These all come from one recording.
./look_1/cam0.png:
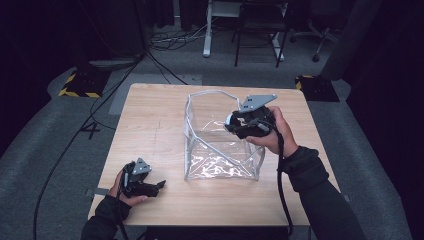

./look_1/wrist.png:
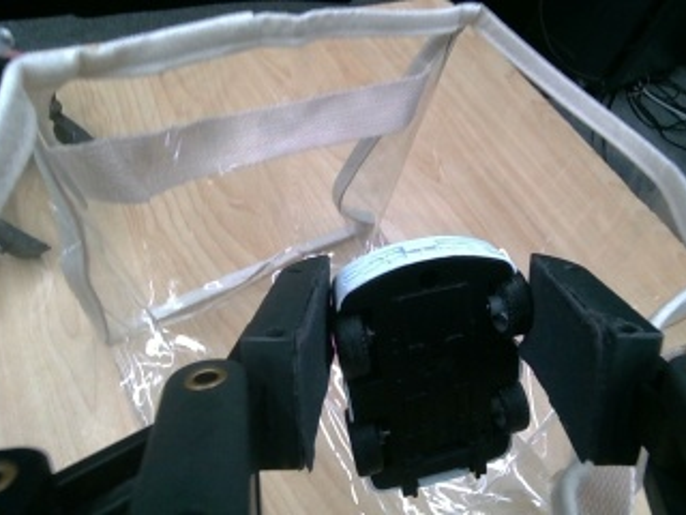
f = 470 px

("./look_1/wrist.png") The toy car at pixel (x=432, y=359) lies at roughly 3.7 in from the camera.
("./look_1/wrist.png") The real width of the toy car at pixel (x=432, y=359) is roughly 1.4 in.
